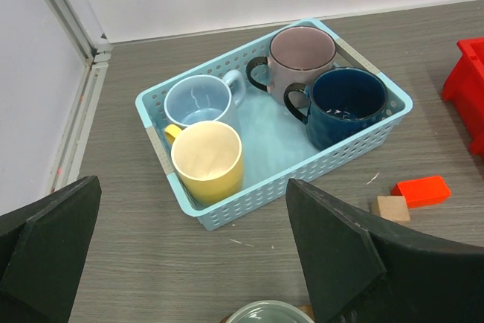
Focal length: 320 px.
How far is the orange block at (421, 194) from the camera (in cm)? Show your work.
Physical size: about 3.2 cm
Opposite edges: (418, 178), (423, 205)
Size in pixels = sqrt((423 - 418)^2 + (205 - 178)^2) = 27 px
Depth = focal length * physical size / size in pixels = 320 * 3.2 / 27 = 37.9 cm
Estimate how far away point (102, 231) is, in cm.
44.5
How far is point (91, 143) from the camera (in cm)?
53.6
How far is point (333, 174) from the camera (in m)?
0.427
